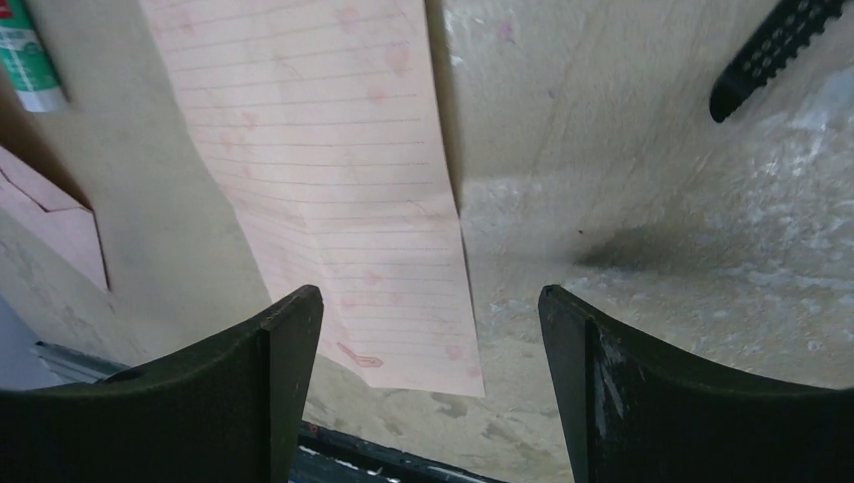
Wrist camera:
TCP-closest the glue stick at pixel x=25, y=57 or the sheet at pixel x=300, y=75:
The sheet
